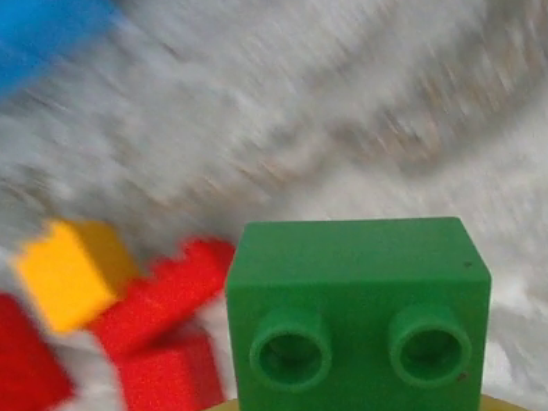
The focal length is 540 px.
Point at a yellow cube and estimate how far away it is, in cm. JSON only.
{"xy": [76, 270], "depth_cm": 22.8}
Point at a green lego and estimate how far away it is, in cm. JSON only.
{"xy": [360, 317], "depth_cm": 6.7}
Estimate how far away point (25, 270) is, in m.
0.23
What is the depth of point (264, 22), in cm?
24.9
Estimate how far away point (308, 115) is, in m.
0.24
